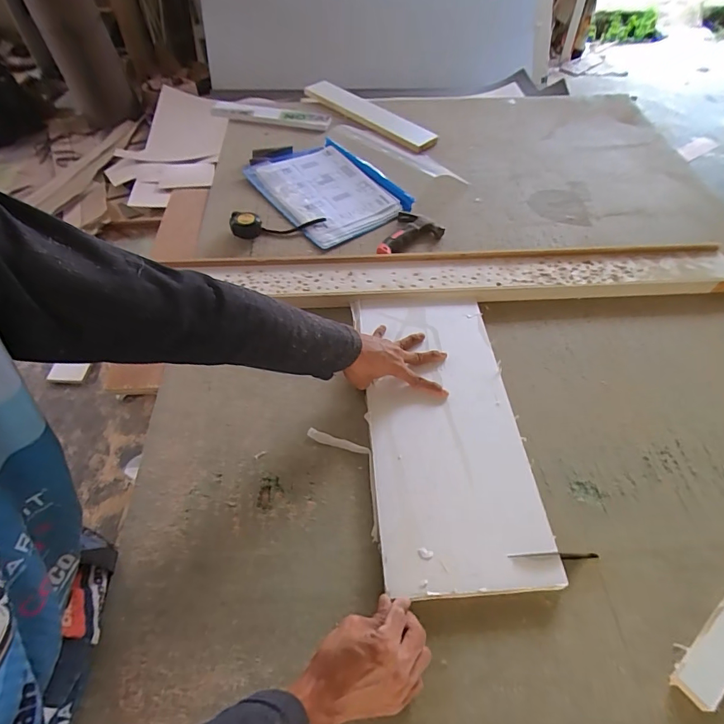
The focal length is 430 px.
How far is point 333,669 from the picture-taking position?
40.7 cm

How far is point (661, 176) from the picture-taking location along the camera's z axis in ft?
3.314

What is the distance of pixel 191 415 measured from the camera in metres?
0.651

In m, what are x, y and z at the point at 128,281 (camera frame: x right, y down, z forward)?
(-0.184, -0.063, 0.338)

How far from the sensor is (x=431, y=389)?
2.158 ft

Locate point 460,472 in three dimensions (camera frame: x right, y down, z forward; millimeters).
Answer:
(135, 151, 586)

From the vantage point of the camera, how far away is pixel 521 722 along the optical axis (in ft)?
1.452

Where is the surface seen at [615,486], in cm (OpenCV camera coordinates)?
(35.1, 17.2, 59.3)

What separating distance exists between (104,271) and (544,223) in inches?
34.64

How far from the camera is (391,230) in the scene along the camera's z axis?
89.9 cm

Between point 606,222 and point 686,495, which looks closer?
point 686,495

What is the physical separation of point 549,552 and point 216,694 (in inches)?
15.96

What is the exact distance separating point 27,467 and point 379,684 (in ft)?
1.186

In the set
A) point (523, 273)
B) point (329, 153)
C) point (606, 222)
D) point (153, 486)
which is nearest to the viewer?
point (153, 486)

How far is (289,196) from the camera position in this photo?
3.175 feet

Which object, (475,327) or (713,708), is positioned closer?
(713,708)

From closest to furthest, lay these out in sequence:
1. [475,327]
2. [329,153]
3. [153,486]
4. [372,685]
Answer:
1. [372,685]
2. [153,486]
3. [475,327]
4. [329,153]

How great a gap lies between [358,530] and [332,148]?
92.0 cm

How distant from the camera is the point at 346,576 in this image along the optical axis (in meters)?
0.521

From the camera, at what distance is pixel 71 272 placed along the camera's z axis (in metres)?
0.305

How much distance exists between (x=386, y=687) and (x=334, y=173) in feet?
3.271

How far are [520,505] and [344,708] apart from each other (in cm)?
30.8
